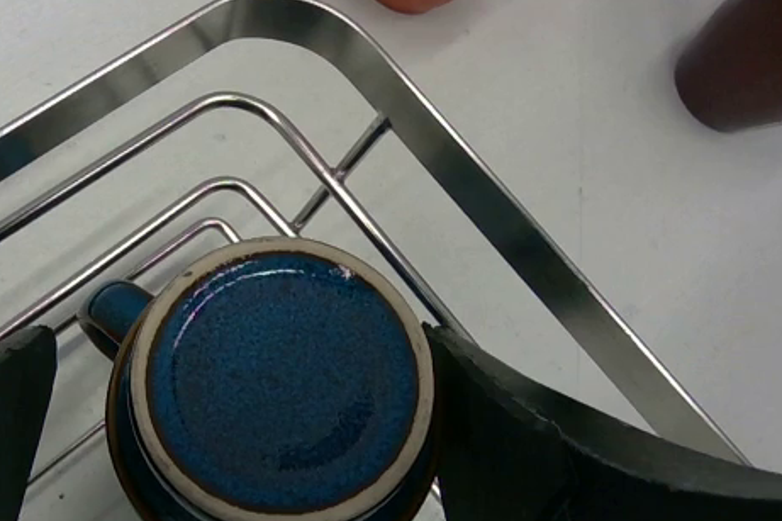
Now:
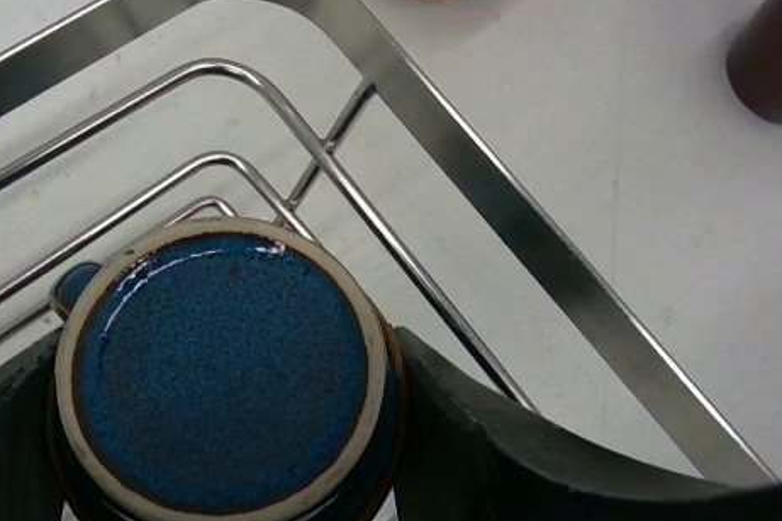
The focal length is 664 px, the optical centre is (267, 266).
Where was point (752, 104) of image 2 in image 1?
[698, 113]
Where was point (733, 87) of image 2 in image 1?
[681, 97]
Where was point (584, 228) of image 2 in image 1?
[553, 232]
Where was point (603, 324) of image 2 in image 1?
[598, 333]
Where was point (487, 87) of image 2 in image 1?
[460, 100]
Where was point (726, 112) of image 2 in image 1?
[677, 121]
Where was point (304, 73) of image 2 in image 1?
[287, 89]
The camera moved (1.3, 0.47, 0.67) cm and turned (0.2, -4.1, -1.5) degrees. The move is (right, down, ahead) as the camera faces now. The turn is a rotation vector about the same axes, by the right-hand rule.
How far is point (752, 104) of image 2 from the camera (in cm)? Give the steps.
Same point in image 1: (698, 113)
Lens distortion: too large to triangulate
Estimated depth: about 24.9 cm
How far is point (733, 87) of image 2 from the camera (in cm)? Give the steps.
Same point in image 1: (681, 97)
Lens distortion: too large to triangulate
Estimated depth: about 25.3 cm
